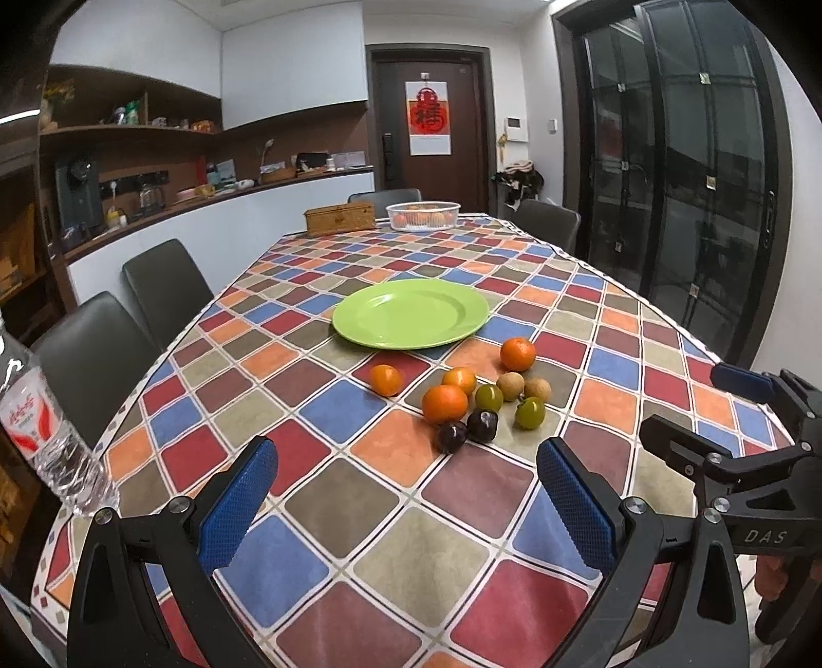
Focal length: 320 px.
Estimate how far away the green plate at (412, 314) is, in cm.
44.5
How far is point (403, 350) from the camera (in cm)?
38.7
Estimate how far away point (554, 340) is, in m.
0.383
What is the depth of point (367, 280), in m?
0.608
